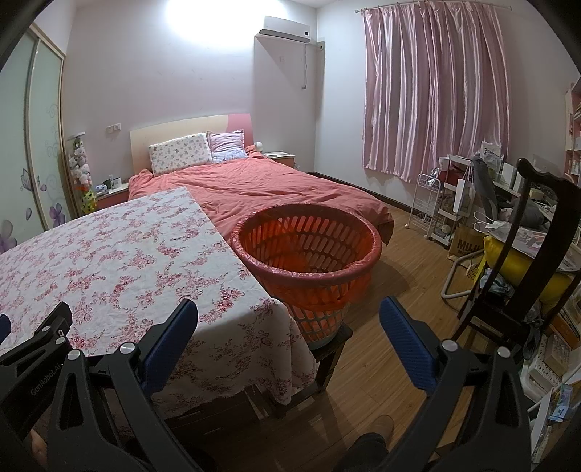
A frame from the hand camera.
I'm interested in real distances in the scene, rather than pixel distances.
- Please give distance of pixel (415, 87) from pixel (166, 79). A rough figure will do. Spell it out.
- Two hundred sixty-three centimetres.
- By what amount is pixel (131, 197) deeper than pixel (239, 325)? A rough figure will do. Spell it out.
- One hundred twenty-eight centimetres.
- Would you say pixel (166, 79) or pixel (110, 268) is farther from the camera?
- Pixel (166, 79).
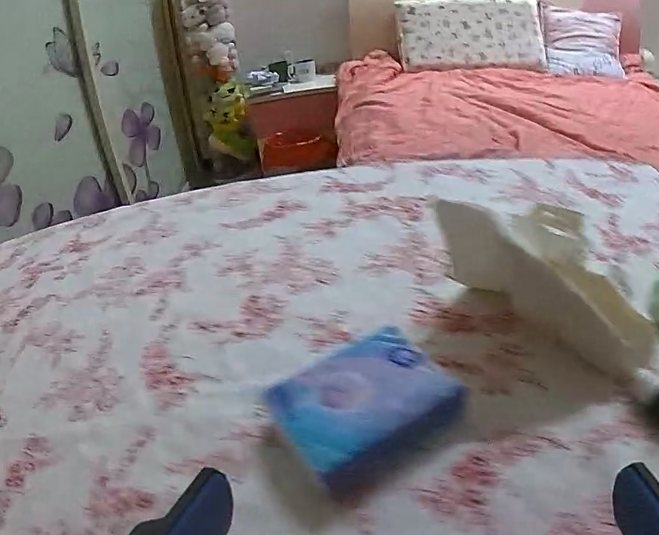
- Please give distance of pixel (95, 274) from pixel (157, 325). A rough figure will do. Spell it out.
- Eleven centimetres.
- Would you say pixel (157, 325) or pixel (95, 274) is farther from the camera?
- Pixel (95, 274).
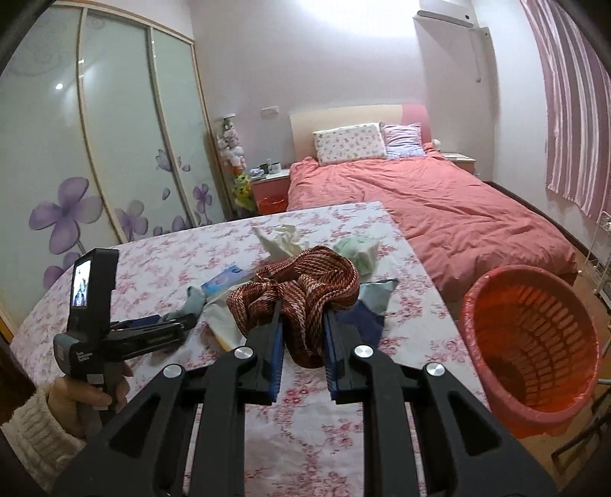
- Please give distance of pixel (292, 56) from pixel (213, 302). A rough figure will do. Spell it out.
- Two hundred forty-eight centimetres.
